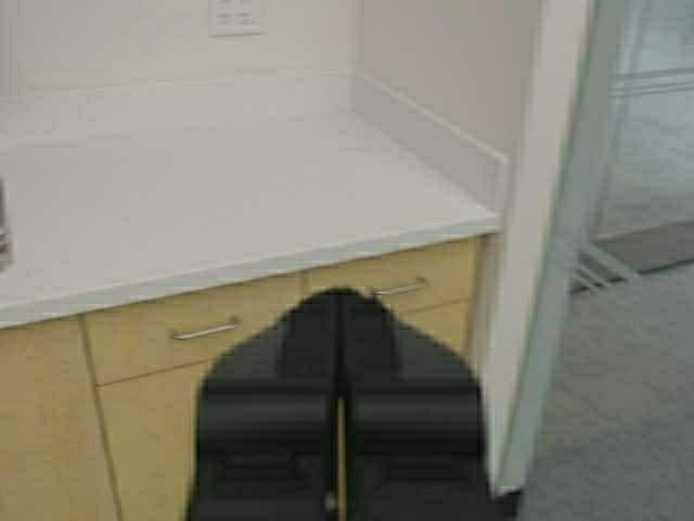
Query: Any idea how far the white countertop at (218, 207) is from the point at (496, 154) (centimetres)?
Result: Roughly 45.5 centimetres.
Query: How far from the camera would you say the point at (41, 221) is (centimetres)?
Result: Close to 111.0 centimetres.
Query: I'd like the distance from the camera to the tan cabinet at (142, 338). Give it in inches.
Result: I'd estimate 41.3 inches.
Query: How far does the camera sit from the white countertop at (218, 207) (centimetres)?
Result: That's 117.0 centimetres.
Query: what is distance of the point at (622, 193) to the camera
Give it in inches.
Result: Roughly 44.7 inches.
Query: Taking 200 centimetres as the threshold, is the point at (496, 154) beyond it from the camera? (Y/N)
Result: N.
